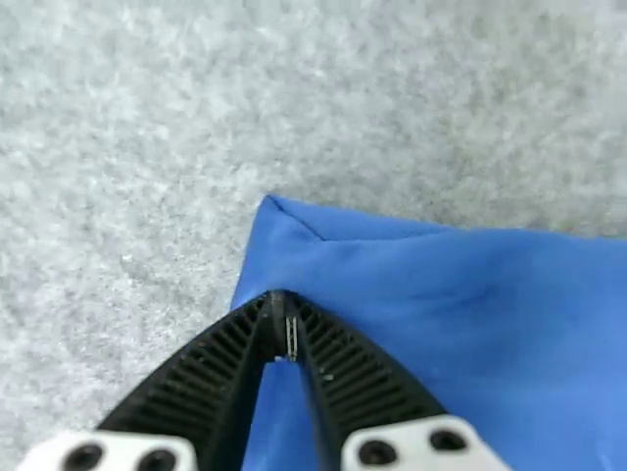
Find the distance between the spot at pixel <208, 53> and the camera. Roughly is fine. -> 13 cm.
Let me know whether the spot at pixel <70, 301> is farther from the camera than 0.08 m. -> Yep.
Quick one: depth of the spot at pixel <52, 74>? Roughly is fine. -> 13 cm.
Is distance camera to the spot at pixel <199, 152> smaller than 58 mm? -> Nope.
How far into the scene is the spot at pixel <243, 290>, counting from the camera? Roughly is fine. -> 14 cm.
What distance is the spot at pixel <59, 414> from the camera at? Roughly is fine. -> 15 cm.
